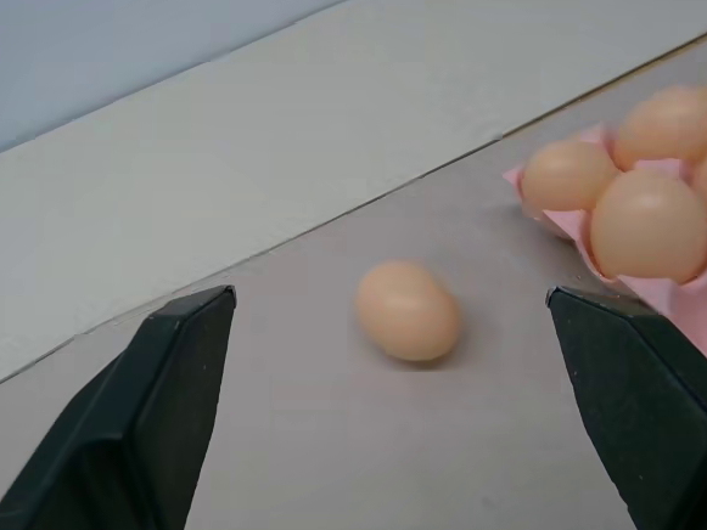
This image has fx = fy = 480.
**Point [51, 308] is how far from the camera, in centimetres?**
I'd estimate 27.7 centimetres.

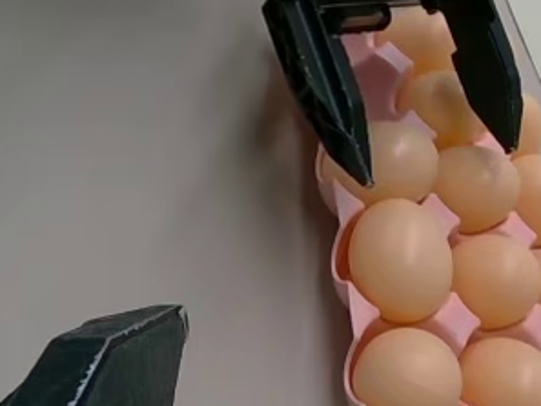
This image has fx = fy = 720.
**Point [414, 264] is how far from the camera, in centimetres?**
I'd estimate 25.1 centimetres.

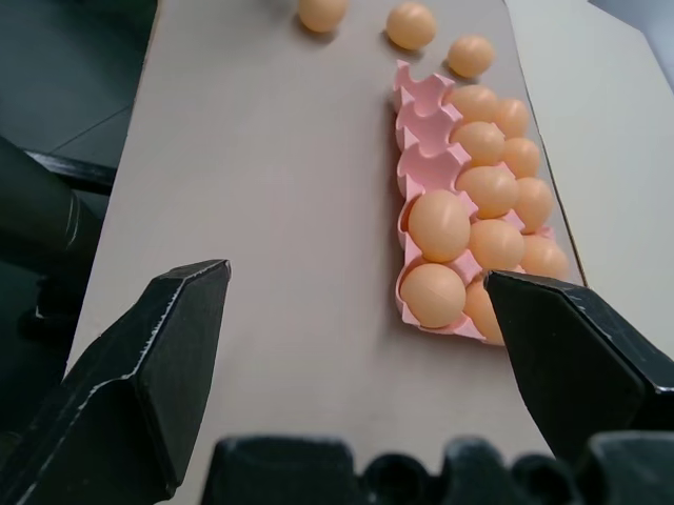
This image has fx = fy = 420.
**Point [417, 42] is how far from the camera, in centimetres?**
I'd estimate 37.4 centimetres.

